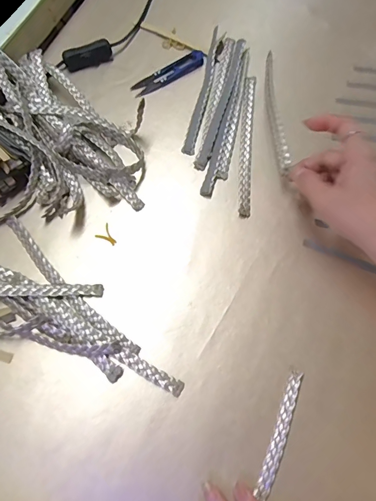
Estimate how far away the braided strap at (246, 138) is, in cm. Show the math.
Edges: (248, 77), (243, 218)
Physical size ≈ 16.1 cm
Size in pixels = √((248 − 243)² + (218 − 77)²) = 141 px
Focal length ≈ 370 px
Distance from the camera = focal length × physical size / size in pixels = 370 × 16.1 / 141 = 42.2 cm
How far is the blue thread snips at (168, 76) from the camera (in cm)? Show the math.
Edges: (137, 94), (206, 56)
Physical size ≈ 9.8 cm
Size in pixels = √((206 − 137)² + (94 − 56)²) = 79 px
Distance from the camera = focal length × physical size / size in pixels = 370 × 9.8 / 79 = 45.9 cm
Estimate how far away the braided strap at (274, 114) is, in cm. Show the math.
Edges: (266, 58), (287, 176)
Physical size ≈ 13.7 cm
Size in pixels = √((287 − 266)² + (176 − 58)²) = 120 px
Distance from the camera = focal length × physical size / size in pixels = 370 × 13.7 / 120 = 42.2 cm
